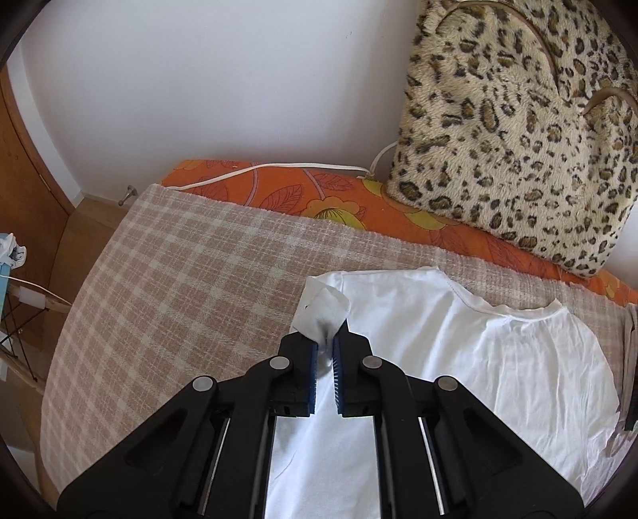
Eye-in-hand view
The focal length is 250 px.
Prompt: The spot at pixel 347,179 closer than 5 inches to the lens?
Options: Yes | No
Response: No

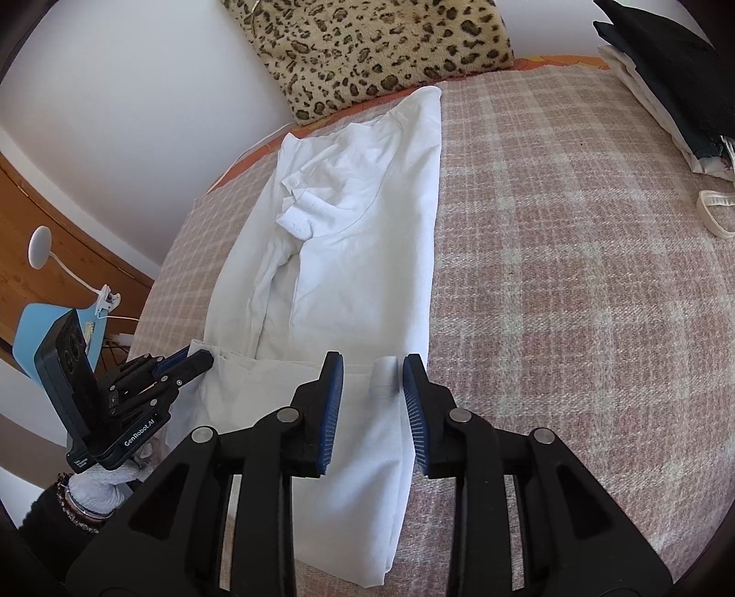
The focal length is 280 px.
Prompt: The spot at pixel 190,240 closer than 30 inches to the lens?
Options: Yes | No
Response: Yes

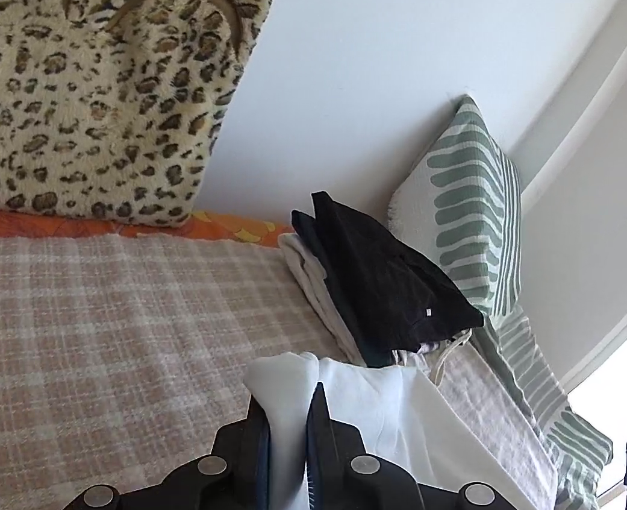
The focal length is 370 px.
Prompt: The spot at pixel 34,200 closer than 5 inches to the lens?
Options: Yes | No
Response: No

